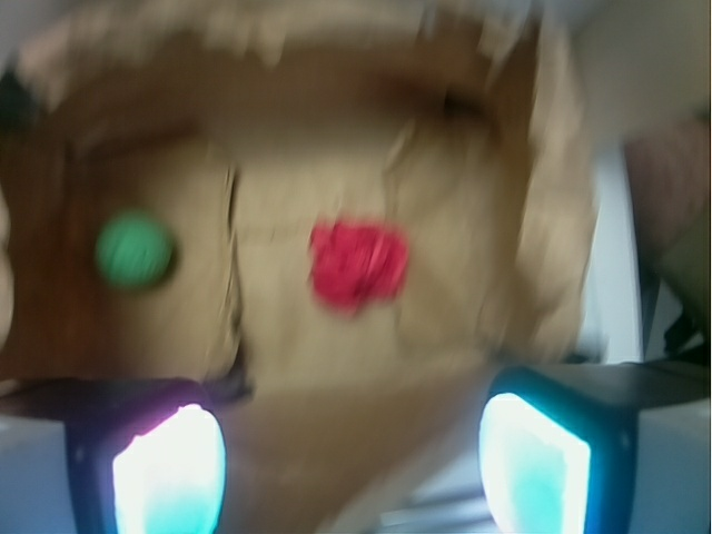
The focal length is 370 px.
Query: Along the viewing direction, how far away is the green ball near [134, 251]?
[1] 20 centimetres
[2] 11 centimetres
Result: 1
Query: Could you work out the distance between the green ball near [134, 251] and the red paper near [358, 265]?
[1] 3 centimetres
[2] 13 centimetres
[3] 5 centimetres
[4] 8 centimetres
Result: 2
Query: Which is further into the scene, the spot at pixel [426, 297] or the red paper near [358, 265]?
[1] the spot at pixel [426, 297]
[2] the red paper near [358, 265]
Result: 1
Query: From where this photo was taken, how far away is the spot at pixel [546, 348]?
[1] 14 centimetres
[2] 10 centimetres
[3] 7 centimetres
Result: 1
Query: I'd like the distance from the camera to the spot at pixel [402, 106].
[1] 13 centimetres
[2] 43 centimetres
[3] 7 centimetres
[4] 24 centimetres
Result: 4
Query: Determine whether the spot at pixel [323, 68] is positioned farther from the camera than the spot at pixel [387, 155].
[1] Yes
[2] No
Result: 2
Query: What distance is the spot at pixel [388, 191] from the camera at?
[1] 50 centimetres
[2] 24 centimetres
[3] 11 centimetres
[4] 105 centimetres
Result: 2
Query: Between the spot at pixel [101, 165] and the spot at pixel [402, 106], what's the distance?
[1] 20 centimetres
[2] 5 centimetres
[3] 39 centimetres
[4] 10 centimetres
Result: 1
